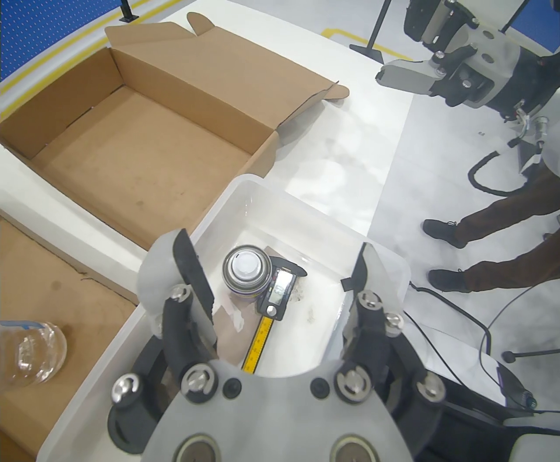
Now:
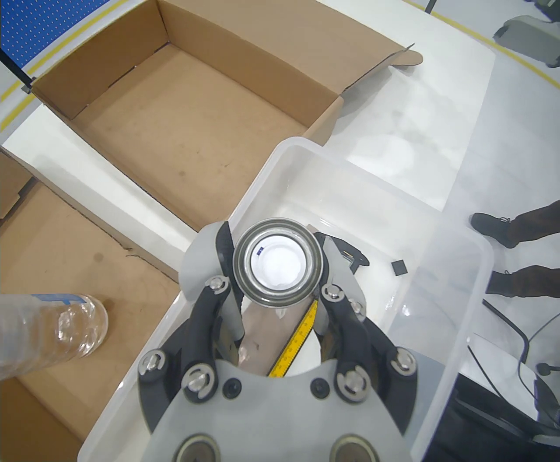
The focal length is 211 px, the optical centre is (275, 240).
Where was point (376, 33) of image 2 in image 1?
[310, 73]
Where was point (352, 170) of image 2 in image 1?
[277, 193]
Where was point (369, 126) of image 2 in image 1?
[306, 153]
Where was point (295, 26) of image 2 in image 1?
[237, 71]
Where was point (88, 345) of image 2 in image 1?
[47, 371]
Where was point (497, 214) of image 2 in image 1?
[444, 219]
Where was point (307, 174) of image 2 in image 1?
[245, 197]
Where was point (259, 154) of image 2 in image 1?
[210, 181]
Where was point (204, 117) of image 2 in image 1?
[159, 150]
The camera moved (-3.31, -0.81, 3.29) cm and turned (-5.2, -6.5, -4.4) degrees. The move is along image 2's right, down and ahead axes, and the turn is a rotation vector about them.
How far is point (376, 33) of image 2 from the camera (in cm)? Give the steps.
In image 1: (310, 73)
Lens distortion: too large to triangulate
Estimated depth ~ 34.8 cm
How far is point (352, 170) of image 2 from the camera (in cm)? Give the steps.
In image 1: (277, 193)
Lens distortion: small
Without the rotation = (277, 193) rotated by (5.2, 6.5, 4.4) degrees = (306, 173)
Shift in x = 306 - 352 = -46 px
Pixels from centre = 306 - 275 = 31 px
Depth = (focal length * move right - pixels from centre * move ahead) / shift = (211 * (-3.31) - 31 * 3.29) / (-46) = (-698.41 - 101.99) / (-46) = -800.4 / (-46) = 17.4 cm
